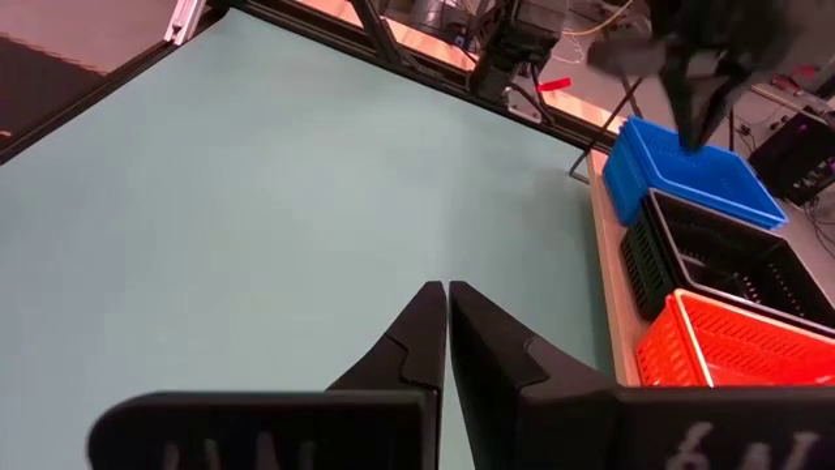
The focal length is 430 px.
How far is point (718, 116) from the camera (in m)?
0.338
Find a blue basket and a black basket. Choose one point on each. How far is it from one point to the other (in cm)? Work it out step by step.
Blue basket: pixel (709, 176), depth ≈ 49.3 cm
Black basket: pixel (694, 250), depth ≈ 41.3 cm
Difference in the image plane ≈ 10.8 cm
Depth difference = 49.3 - 41.3 = 8.0 cm
Distance = √(difference in the image plane² + depth difference²) = √(10.8² + 8.0²) = 13.4 cm
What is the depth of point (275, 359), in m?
0.284
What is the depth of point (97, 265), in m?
0.286
